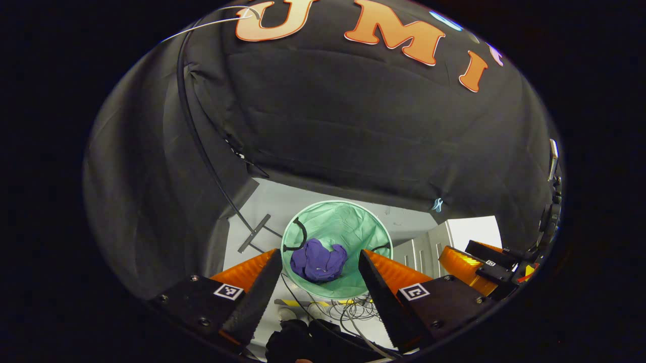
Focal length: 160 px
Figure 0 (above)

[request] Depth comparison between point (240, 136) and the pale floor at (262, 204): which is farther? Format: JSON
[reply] {"value": "pale floor at (262, 204)"}
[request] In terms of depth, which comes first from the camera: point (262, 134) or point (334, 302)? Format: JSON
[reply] {"value": "point (334, 302)"}
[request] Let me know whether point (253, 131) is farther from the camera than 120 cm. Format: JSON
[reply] {"value": false}
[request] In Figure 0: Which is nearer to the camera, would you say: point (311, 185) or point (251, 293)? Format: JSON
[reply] {"value": "point (251, 293)"}
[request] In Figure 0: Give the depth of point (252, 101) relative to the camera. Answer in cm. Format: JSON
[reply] {"value_cm": 61.9}
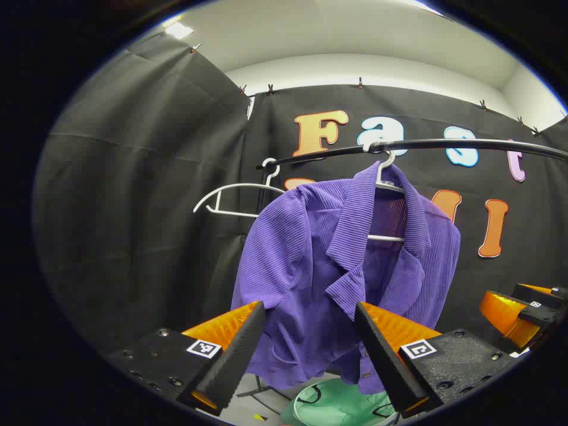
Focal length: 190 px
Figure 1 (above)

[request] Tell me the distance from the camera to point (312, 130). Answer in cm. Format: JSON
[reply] {"value_cm": 86.1}
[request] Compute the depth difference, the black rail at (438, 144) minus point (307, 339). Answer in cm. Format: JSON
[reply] {"value_cm": -9.0}
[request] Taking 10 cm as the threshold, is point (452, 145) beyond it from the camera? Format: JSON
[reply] {"value": true}
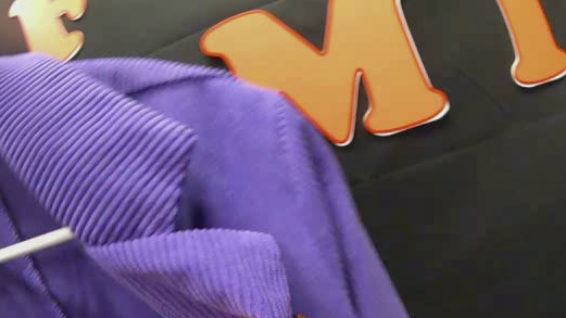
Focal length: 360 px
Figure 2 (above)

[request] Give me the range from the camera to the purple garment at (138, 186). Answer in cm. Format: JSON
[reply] {"value_cm": 11.8}
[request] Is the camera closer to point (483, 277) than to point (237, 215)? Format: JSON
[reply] {"value": false}
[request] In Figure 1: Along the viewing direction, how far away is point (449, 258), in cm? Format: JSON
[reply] {"value_cm": 23.9}
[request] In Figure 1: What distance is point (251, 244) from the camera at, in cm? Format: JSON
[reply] {"value_cm": 29.1}
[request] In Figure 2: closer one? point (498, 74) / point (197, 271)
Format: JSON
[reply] {"value": "point (197, 271)"}
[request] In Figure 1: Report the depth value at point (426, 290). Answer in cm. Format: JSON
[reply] {"value_cm": 24.0}
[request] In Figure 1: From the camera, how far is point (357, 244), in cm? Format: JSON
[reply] {"value_cm": 25.5}
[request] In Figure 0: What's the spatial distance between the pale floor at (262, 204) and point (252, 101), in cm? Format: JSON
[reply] {"value_cm": 74.4}
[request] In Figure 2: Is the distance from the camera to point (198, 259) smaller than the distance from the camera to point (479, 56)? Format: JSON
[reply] {"value": true}
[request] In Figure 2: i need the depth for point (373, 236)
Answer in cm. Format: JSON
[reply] {"value_cm": 64.1}
